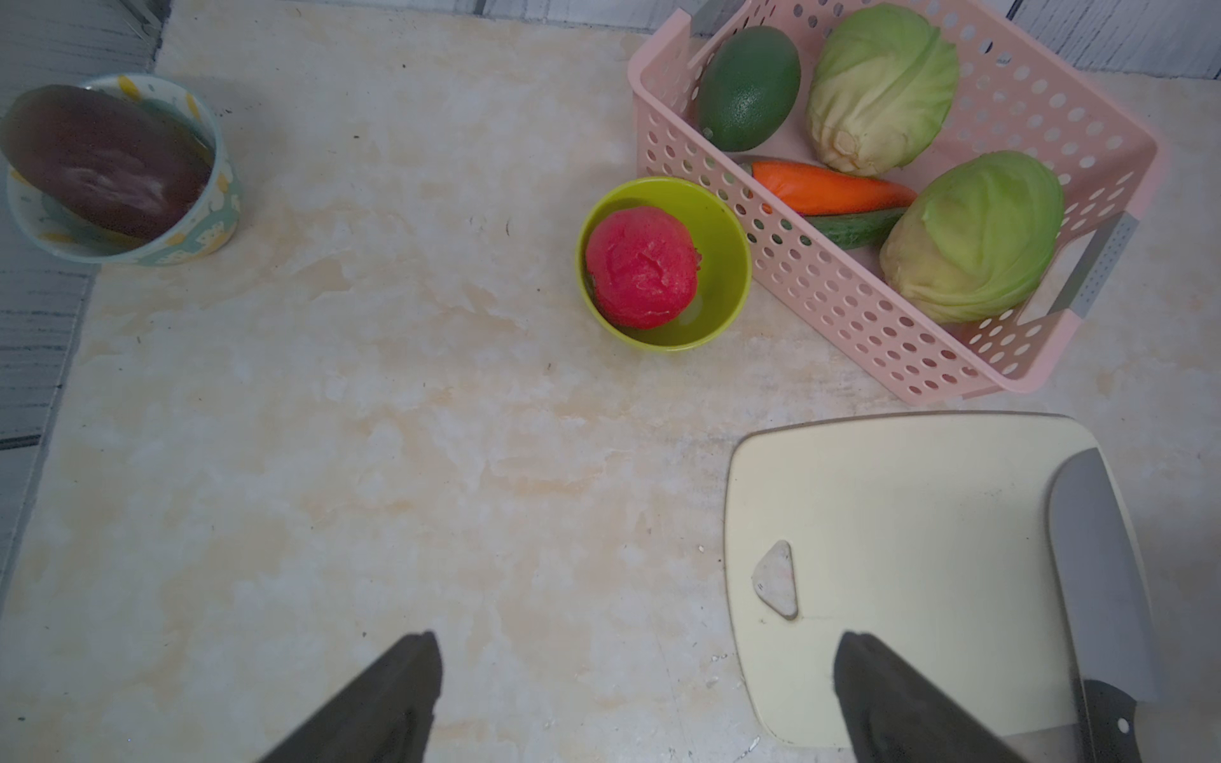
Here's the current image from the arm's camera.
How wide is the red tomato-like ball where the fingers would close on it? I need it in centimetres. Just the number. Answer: 6.5
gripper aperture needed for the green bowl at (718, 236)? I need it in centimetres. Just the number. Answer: 11.0
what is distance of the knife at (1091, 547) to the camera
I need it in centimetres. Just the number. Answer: 29.4
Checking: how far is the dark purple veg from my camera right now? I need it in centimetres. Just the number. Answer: 24.3
